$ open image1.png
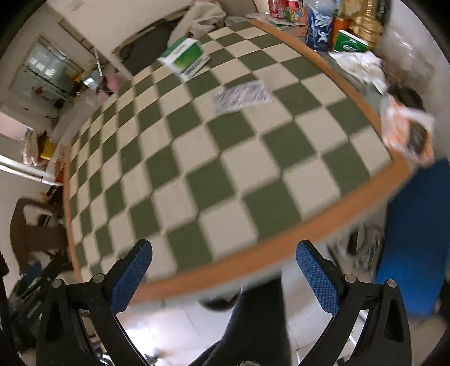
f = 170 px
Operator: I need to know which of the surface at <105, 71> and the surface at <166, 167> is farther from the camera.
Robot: The surface at <105, 71>.
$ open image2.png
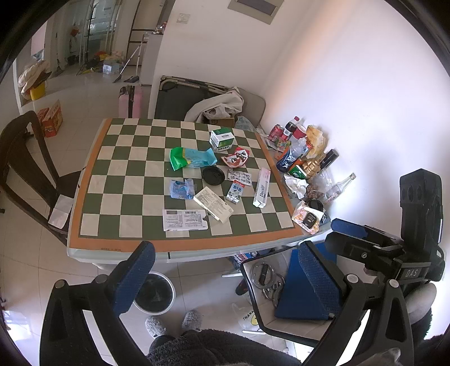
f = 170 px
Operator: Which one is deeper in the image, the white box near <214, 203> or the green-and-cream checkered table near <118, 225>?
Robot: The white box.
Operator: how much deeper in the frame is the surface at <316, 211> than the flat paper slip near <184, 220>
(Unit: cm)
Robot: 16.0 cm.
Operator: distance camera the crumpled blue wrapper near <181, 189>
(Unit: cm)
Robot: 63.8 cm.
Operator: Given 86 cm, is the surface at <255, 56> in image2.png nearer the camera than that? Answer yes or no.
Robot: No.
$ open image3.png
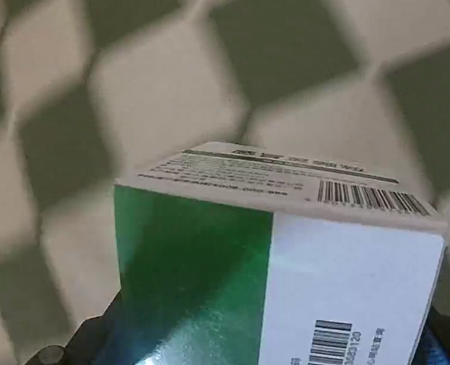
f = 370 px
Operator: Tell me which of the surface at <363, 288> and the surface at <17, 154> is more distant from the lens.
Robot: The surface at <17, 154>.
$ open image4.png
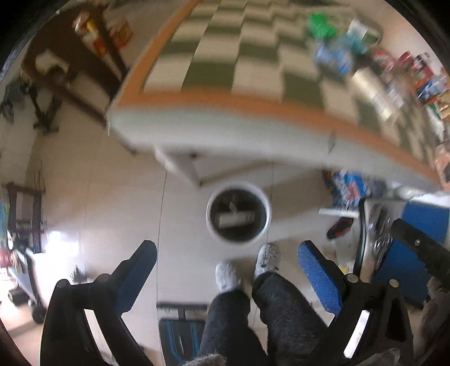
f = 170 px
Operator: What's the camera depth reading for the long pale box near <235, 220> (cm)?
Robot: 73.7 cm.
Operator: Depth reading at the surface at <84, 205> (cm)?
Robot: 87.5 cm.
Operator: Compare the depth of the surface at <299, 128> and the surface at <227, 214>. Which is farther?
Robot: The surface at <227, 214>.
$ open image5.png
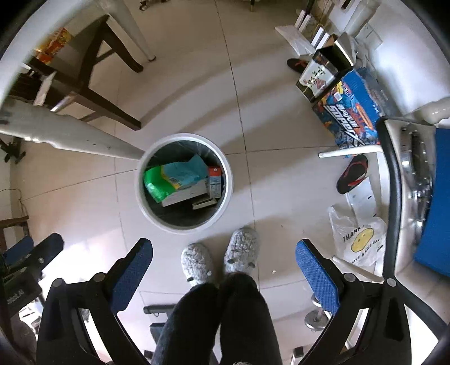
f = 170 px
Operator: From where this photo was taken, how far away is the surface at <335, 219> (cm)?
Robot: 63.1 cm.
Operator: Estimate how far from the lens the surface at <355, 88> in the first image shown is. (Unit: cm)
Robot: 24.7 cm.
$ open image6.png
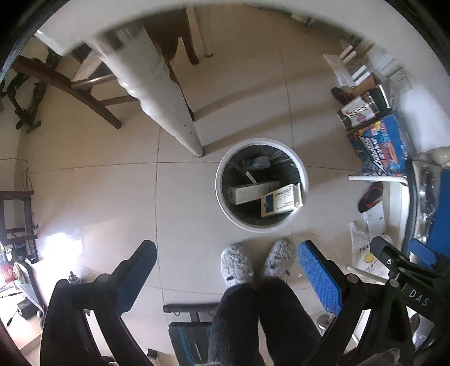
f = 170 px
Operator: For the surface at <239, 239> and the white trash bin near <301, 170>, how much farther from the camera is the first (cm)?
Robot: 26.9 cm.
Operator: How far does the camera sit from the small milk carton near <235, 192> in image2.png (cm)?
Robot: 72.8 cm.
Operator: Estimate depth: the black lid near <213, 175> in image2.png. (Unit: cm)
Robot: 73.3 cm.
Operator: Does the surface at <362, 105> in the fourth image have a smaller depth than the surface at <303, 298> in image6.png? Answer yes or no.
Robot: Yes.
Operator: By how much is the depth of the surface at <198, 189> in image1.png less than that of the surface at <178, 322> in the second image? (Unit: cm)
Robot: 59.4 cm.
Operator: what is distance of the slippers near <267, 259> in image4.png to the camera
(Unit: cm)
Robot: 79.6 cm.
